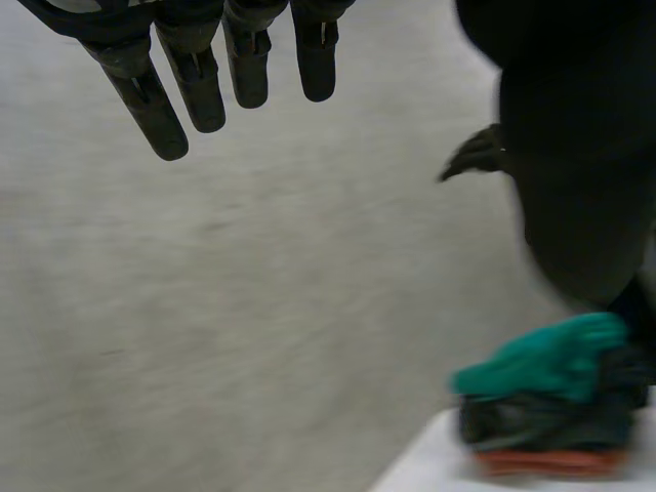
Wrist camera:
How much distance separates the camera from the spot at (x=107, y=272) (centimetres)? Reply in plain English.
Roughly 60.2 centimetres from the viewpoint.
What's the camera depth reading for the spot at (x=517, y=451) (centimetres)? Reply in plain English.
About 56.4 centimetres from the camera.
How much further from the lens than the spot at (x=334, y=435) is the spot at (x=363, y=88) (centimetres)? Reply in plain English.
That's about 46.5 centimetres.
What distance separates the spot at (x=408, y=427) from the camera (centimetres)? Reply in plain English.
Roughly 84.7 centimetres from the viewpoint.
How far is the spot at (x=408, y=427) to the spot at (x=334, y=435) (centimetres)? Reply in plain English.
It's about 19.7 centimetres.
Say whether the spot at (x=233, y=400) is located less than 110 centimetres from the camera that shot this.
yes
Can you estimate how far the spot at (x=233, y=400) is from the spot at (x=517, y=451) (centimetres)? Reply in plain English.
It's about 43.1 centimetres.
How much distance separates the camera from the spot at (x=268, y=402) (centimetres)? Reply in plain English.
Roughly 68.2 centimetres.
